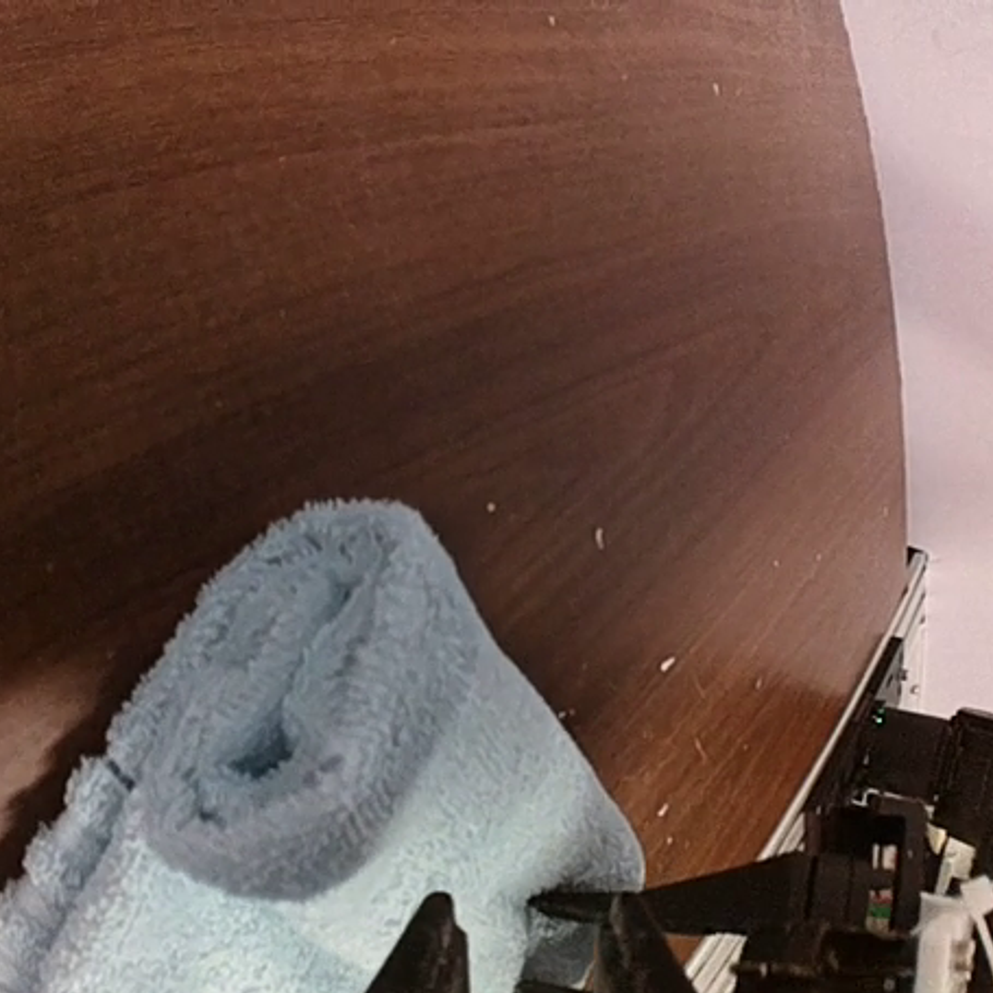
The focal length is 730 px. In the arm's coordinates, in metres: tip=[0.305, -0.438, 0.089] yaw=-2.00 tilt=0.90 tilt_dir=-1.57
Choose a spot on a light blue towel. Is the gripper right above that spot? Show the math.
Light blue towel: pixel (335, 754)
Going straight down, the gripper lands at: (257, 770)
Gap right in the image: about -0.009 m (measured in the arm's xy plane; from this camera angle, the point appears right of the landing spot)
Gap up in the image: about 0.020 m
Image right, in the arm's axes = (cos(yaw), sin(yaw)) = (cos(-2.00), sin(-2.00)) = (-0.416, -0.909)
Image up, in the arm's axes = (-sin(yaw), cos(yaw)) = (0.909, -0.416)
Move = gap right * image right + gap up * image up = -0.009 * (-0.416, -0.909) + 0.020 * (0.909, -0.416) = (0.022, 0.000) m
Goal = tip + move = (0.305, -0.438) + (0.022, 0.000) = (0.327, -0.438) m
Distance to move = sqrt(0.022^2 + 0.000^2) = 0.022 m
Lined up (within 0.02 m)? 0.022 >= 0.02, so no
